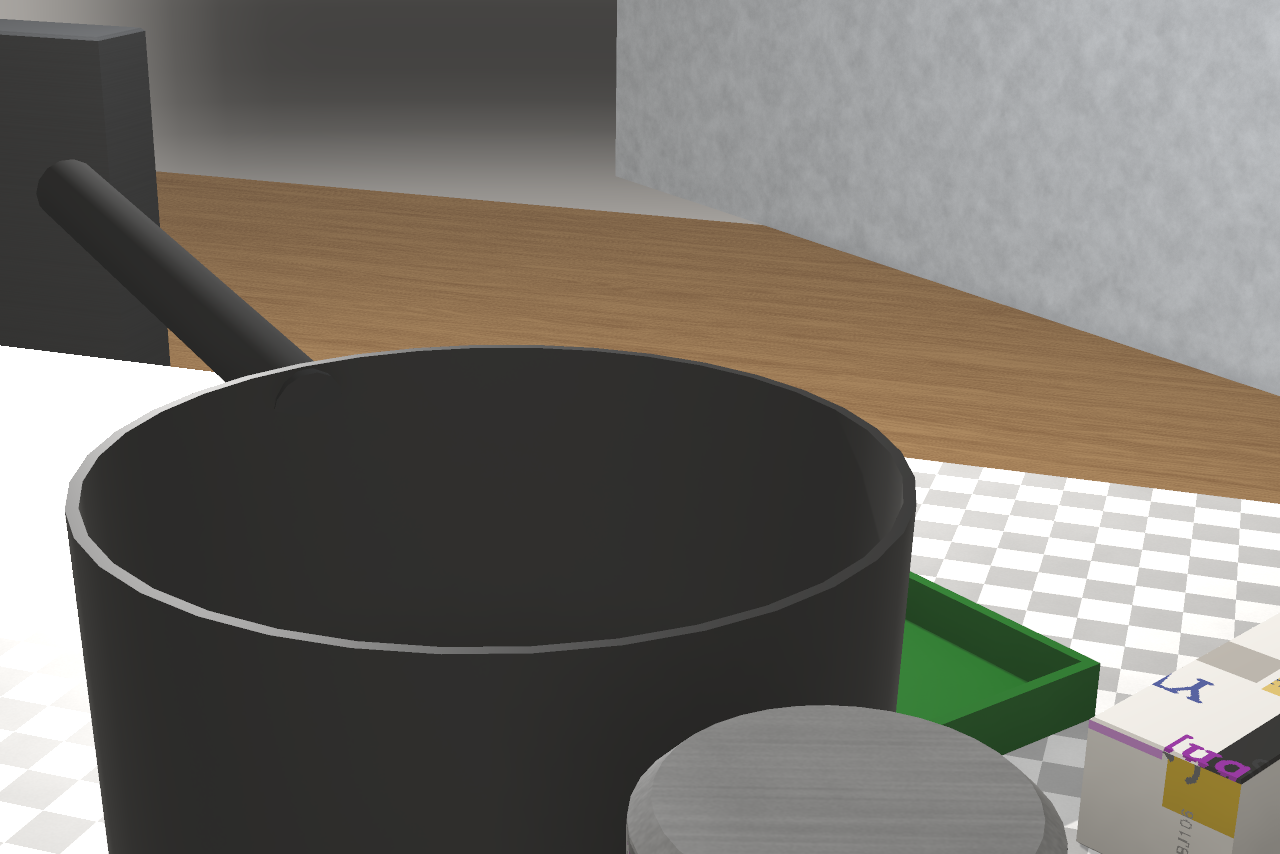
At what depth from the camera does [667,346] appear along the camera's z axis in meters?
4.15

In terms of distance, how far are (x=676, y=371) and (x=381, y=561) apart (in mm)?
105

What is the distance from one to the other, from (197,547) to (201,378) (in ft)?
1.27

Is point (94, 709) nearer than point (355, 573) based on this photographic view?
Yes

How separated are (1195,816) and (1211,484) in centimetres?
305.5

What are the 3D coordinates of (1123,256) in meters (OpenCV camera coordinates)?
(1.099, -0.388, 4.169)

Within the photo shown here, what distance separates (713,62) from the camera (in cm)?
534.4

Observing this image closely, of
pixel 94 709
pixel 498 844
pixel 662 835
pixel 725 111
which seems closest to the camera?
pixel 662 835

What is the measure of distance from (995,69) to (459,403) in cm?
406.1

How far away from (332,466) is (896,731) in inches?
9.47

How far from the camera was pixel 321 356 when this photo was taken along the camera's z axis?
404.2cm

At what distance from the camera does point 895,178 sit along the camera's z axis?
4770mm

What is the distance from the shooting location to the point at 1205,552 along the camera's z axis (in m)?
0.69

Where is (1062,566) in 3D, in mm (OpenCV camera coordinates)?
(155, 51, 675)

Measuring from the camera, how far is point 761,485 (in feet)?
1.69

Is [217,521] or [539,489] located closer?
[217,521]

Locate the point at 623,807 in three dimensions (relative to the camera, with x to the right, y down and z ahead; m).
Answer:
(-0.003, 0.076, 0.365)

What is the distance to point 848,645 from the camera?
39.1 cm

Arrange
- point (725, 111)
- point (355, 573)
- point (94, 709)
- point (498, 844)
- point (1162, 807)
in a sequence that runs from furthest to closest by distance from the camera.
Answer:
point (725, 111) → point (355, 573) → point (1162, 807) → point (94, 709) → point (498, 844)

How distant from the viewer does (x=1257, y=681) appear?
0.51 m

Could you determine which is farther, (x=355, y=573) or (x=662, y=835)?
(x=355, y=573)

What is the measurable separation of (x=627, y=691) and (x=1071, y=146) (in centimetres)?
407.3

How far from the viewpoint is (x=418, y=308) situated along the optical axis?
441.3cm
